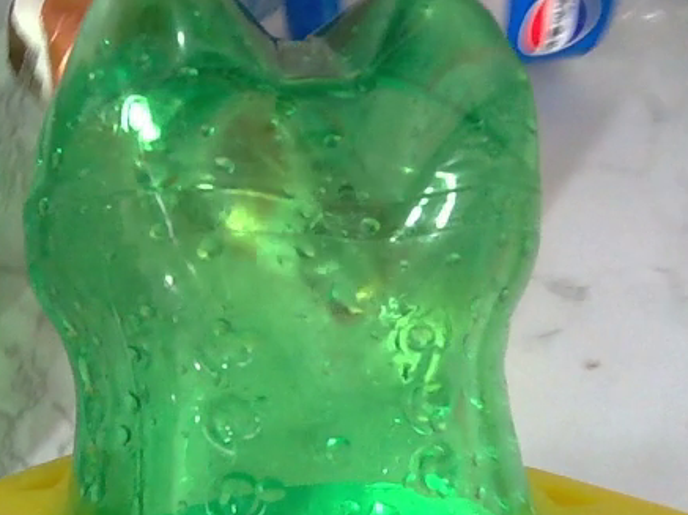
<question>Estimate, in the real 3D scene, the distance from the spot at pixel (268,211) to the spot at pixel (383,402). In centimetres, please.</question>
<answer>Approximately 2.4 centimetres.</answer>
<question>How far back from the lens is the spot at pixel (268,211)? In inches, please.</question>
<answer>Somewhere near 2.7 inches.</answer>
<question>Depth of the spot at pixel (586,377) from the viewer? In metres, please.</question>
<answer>0.201 metres.</answer>
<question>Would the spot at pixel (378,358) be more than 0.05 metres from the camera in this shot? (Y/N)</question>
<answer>Y</answer>
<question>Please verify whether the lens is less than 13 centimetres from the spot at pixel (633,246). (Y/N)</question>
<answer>N</answer>
